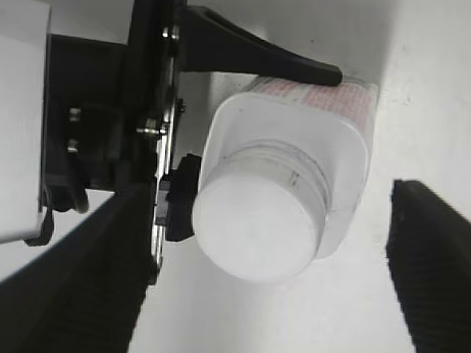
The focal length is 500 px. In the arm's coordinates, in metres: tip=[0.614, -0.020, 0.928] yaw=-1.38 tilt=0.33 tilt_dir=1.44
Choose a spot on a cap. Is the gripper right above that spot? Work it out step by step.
Cap: at (252, 230)
Where the gripper would land: (293, 180)
Gap right in the image ≈ -0.010 m
Gap up in the image ≈ -0.014 m
Image right, in the arm's axes = (cos(yaw), sin(yaw)) = (cos(-1.38), sin(-1.38)) = (0.190, -0.982)
Image up, in the arm's axes = (-sin(yaw), cos(yaw)) = (0.982, 0.190)
Move = gap right × image right + gap up × image up = -0.010 × (0.190, -0.982) + (-0.014) × (0.982, 0.190) = (-0.016, 0.007) m
New position = tip + move = (0.614, -0.020) + (-0.016, 0.007) = (0.598, -0.013) m
Distance to move = √((-0.016)² + 0.007²) = 0.017 m
Lined up (within 0.02 m)? 0.017 < 0.02, so yes
